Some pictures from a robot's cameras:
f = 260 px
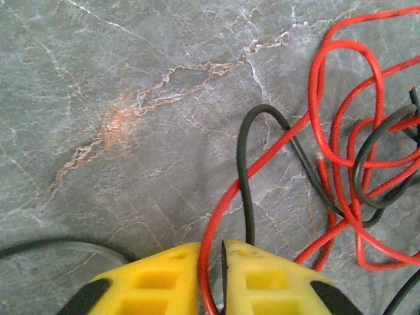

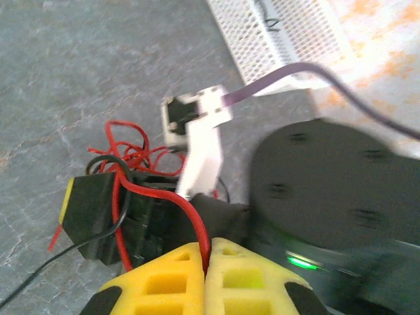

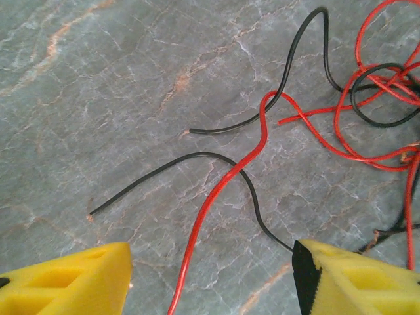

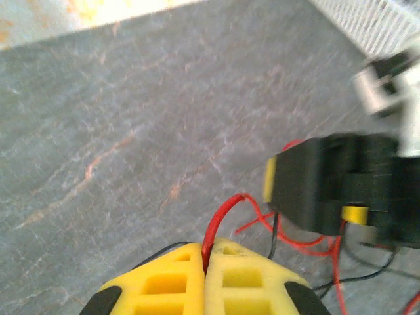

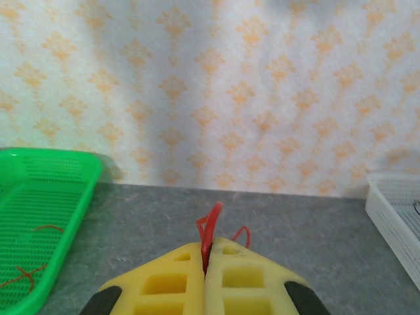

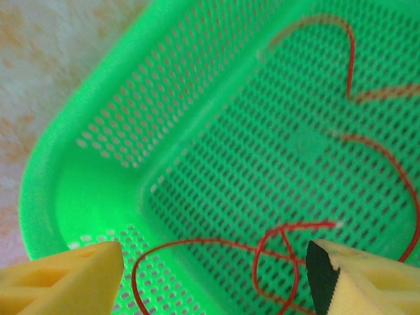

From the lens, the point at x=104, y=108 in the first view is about 8.8 centimeters away.
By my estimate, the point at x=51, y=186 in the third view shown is 19.6 centimeters from the camera.
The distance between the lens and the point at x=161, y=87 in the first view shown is 9.6 centimeters.
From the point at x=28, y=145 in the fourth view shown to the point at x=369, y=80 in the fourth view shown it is 39.1 centimeters.
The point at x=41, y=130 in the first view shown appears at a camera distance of 8.1 centimeters.
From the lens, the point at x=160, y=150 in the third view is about 20.4 centimeters away.
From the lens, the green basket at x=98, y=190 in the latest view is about 21.4 centimeters away.
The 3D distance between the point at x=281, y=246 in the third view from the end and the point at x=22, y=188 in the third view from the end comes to 31.8 centimeters.
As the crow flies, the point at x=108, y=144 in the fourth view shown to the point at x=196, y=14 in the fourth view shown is 29.5 centimeters.
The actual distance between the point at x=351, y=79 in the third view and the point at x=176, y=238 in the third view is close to 19.2 centimeters.
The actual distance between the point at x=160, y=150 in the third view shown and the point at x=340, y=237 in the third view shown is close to 15.5 centimeters.
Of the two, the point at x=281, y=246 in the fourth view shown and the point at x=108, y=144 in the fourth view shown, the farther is the point at x=108, y=144 in the fourth view shown.
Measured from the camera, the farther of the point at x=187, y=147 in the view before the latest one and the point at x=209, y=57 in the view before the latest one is the point at x=187, y=147 in the view before the latest one.
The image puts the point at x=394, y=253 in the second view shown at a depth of 7.5 centimeters.
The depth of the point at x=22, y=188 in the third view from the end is 31.6 centimeters.
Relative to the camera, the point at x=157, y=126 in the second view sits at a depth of 35.0 centimeters.
